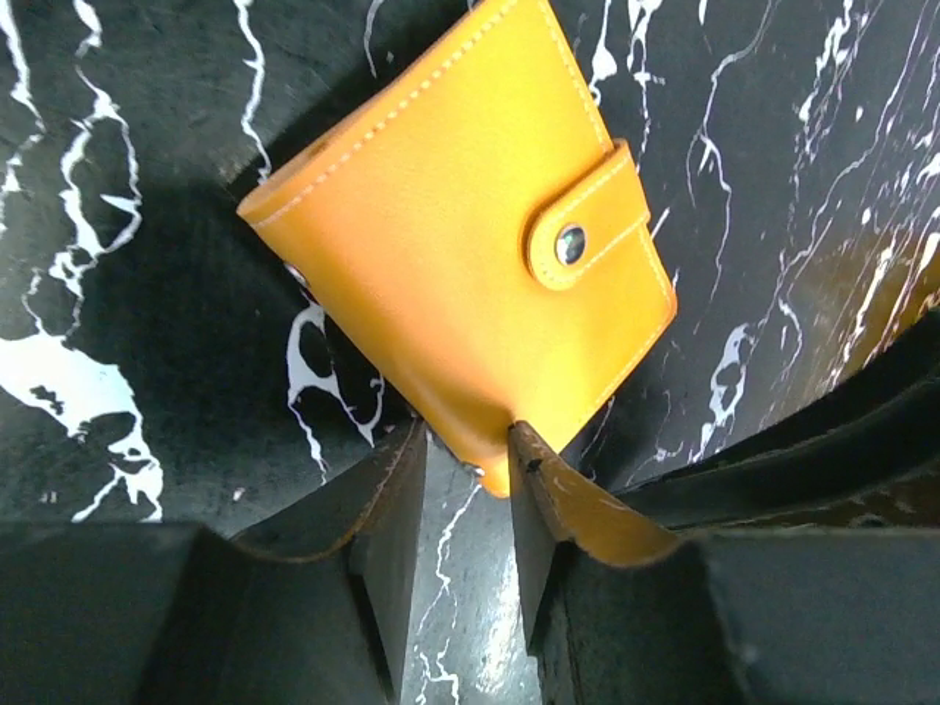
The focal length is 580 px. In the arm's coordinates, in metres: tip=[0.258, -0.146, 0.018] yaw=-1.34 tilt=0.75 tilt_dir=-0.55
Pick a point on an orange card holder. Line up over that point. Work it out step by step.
Orange card holder: pixel (461, 223)
Where the gripper would land: (464, 432)
Error right in the picture ≈ -0.006 m
Error up in the picture ≈ 0.055 m
Picture right, in the arm's axes = (cos(yaw), sin(yaw)) = (cos(-1.34), sin(-1.34)) = (0.229, -0.973)
Picture up, in the arm's axes = (-sin(yaw), cos(yaw)) = (0.973, 0.229)
Move = error right * picture right + error up * picture up = -0.006 * (0.229, -0.973) + 0.055 * (0.973, 0.229) = (0.052, 0.018) m
New position = tip + move = (0.258, -0.146) + (0.052, 0.018) = (0.310, -0.128) m
Distance to move = sqrt(0.052^2 + 0.018^2) = 0.055 m
Lined up before the move (within 0.02 m)? 0.055 >= 0.02, so no
